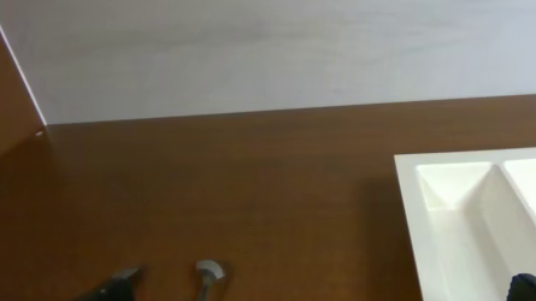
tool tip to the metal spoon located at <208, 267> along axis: 19.0cm
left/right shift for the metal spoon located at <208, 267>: 9.9cm left
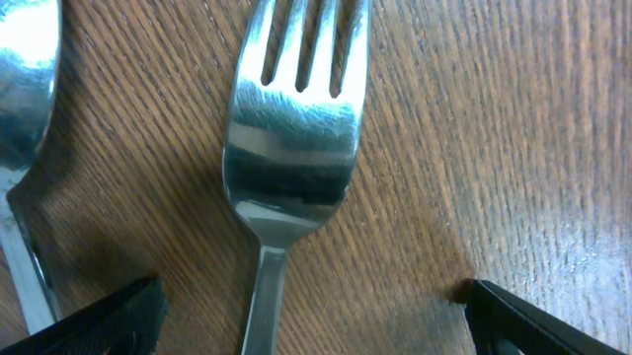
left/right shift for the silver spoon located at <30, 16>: 5.5cm left
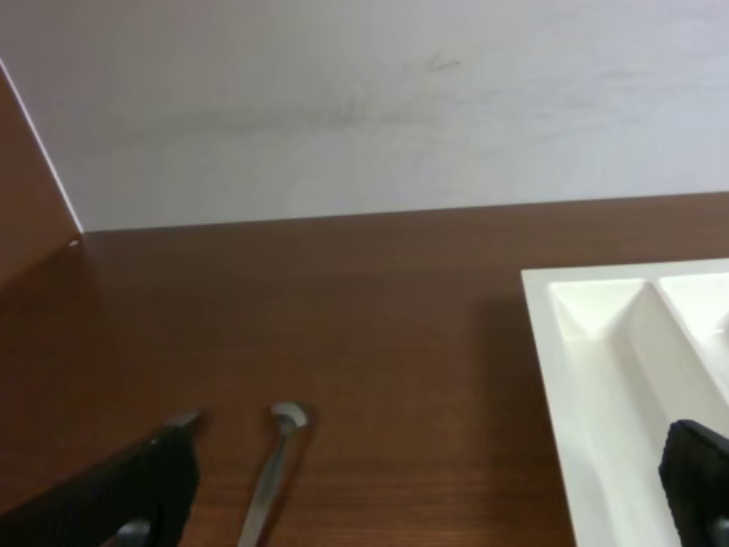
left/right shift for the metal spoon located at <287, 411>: 10.0cm left
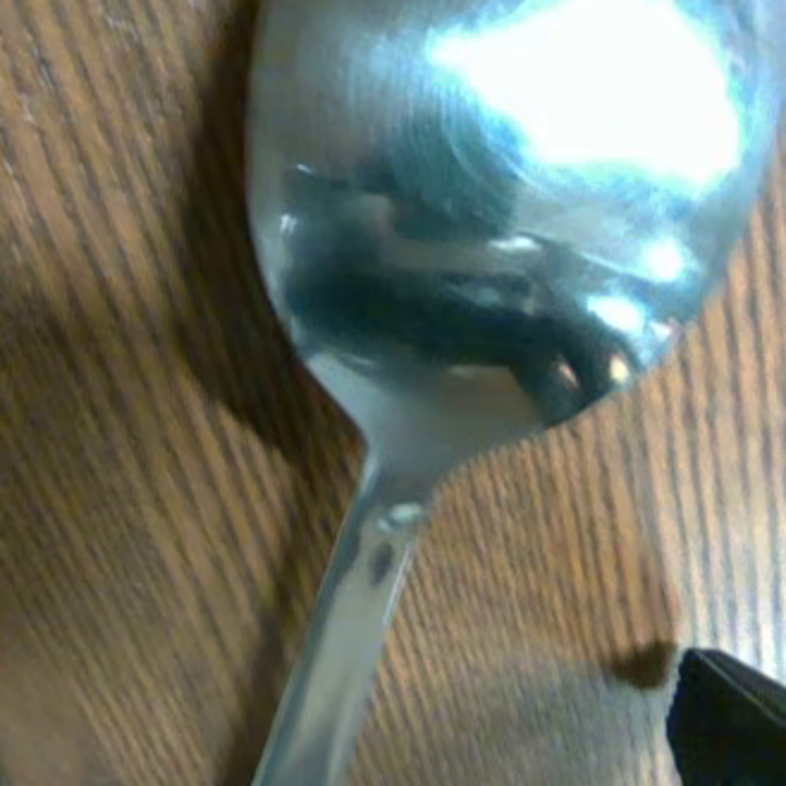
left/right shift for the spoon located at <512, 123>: 1.6cm right
